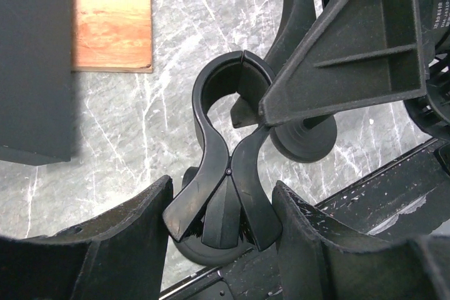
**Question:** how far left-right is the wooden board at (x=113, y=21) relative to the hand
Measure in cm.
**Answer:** left by 17.3

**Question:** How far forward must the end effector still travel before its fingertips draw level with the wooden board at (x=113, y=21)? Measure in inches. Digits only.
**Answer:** 11.9

